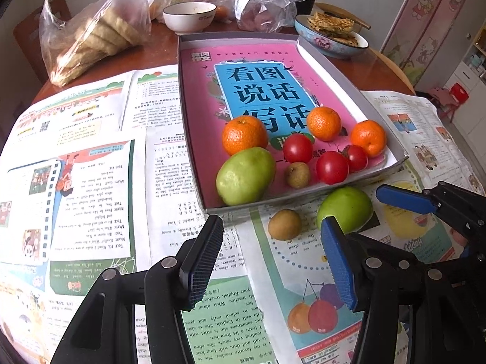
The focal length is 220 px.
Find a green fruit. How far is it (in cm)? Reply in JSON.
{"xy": [244, 175], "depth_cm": 14.9}
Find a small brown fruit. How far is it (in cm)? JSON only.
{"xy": [284, 224], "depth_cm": 16.0}
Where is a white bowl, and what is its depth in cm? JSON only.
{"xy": [188, 16], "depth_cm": 30.8}
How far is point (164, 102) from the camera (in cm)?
23.9
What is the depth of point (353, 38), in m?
0.45
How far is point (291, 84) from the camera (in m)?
0.29
